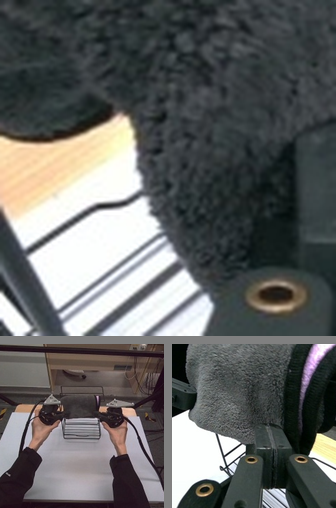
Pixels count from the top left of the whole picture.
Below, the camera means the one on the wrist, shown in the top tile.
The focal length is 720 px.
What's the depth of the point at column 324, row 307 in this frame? 2.6in
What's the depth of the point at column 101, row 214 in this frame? 15.5in
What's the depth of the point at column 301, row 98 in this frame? 4.2in
